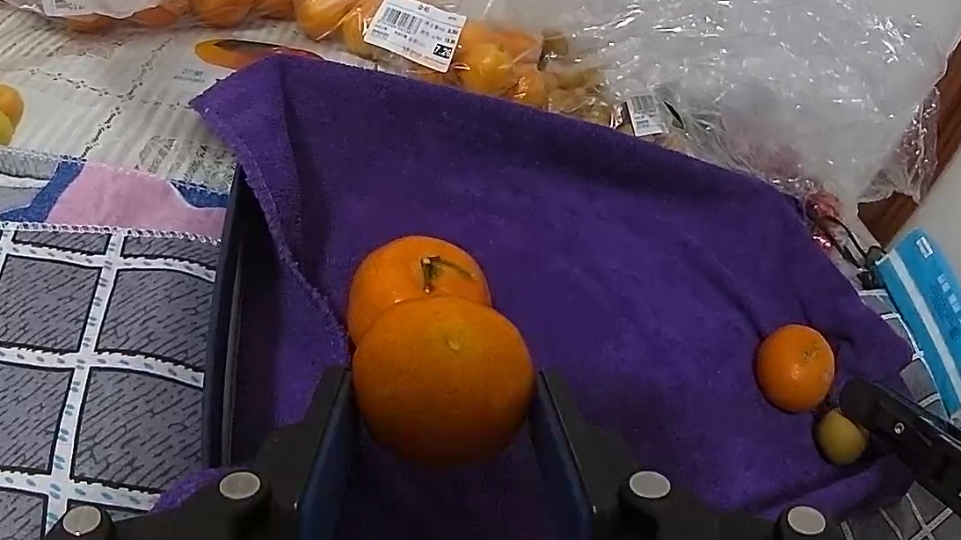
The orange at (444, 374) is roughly 38 mm across.
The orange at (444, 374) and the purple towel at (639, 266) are 175 mm apart.
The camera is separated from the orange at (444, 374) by 104 mm.
